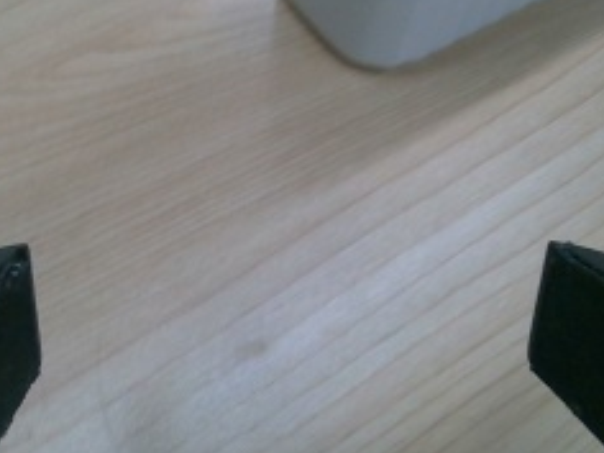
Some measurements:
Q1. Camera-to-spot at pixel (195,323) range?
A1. 15.7 cm

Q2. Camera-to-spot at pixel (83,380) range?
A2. 14.7 cm

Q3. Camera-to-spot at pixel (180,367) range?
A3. 15.1 cm

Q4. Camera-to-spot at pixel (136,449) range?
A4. 14.1 cm

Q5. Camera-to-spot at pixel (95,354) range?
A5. 15.0 cm

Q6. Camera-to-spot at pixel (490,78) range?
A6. 20.5 cm

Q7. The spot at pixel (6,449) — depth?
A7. 13.7 cm

